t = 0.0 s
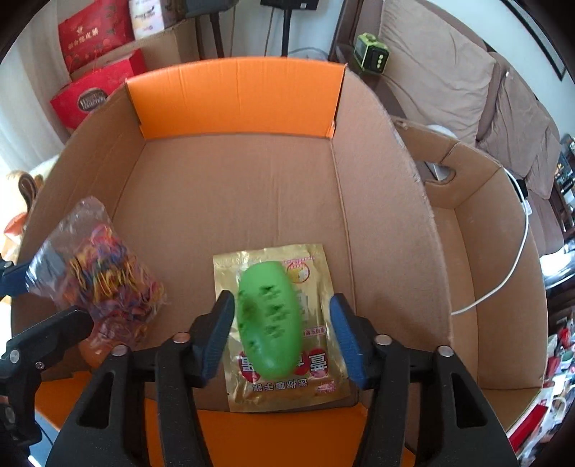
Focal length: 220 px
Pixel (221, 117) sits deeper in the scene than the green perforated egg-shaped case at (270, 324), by 90 mm.
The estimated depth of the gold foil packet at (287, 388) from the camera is 129 mm.
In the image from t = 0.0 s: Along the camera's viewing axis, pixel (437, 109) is 497 mm out.
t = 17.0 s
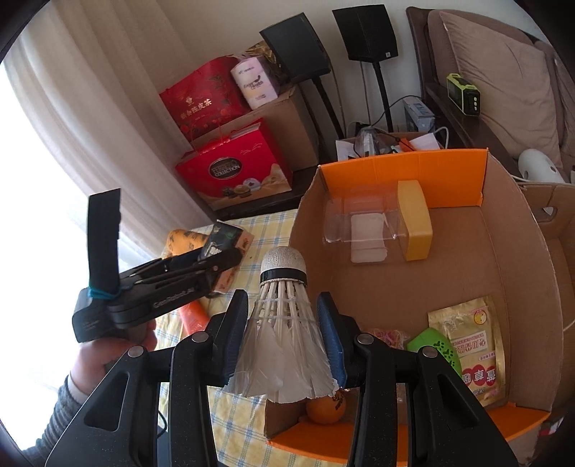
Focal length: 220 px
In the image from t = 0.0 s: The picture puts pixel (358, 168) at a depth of 172 mm.
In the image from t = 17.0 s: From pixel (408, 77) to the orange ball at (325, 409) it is 1088 mm.
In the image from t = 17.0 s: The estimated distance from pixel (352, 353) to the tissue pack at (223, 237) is 195 mm.
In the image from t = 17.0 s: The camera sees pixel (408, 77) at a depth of 633 mm.
